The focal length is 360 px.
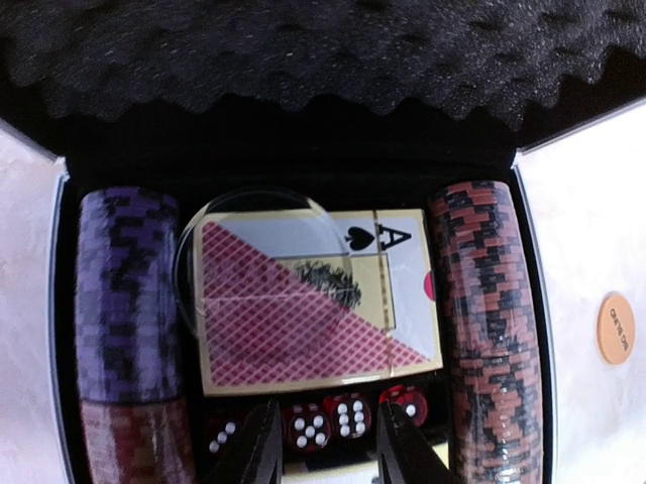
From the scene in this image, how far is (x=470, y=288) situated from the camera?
0.419ft

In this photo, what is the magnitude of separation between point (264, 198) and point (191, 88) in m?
0.046

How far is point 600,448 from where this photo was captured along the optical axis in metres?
0.159

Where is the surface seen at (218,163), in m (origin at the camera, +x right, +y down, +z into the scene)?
(-0.037, -0.028, 0.119)

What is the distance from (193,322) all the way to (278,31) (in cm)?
9.3

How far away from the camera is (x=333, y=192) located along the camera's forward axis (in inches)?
5.13

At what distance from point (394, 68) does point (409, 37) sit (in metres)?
0.016

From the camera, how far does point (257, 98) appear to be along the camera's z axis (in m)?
0.115

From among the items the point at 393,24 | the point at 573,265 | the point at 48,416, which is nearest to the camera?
the point at 393,24

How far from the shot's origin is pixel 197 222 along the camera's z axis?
11.9 cm

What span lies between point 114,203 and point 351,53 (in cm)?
8.8

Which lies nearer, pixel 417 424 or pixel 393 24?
pixel 393 24

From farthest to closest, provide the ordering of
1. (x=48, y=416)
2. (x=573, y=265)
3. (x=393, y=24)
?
(x=573, y=265)
(x=48, y=416)
(x=393, y=24)

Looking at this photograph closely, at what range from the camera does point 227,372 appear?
11.4cm

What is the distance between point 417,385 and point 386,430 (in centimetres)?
5.4

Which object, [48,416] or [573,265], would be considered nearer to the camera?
[48,416]

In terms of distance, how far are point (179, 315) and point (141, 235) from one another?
0.029 meters

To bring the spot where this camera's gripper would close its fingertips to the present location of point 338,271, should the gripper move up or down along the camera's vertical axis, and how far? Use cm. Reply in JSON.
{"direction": "up", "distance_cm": 4.0}

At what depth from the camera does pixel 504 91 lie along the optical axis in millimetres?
110

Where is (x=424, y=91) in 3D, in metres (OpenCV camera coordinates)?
(0.035, -0.052, 0.113)

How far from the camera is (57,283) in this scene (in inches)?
4.06

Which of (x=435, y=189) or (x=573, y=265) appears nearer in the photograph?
(x=435, y=189)

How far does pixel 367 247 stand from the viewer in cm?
13.4

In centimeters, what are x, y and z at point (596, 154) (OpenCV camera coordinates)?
(21.8, -7.0, 22.2)

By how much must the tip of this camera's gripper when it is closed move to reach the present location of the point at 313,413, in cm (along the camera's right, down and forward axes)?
(-0.5, 1.2, 2.5)

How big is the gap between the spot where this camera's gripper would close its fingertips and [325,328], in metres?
0.034

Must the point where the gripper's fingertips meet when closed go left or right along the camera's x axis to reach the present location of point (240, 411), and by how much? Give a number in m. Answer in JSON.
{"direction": "left", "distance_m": 0.031}
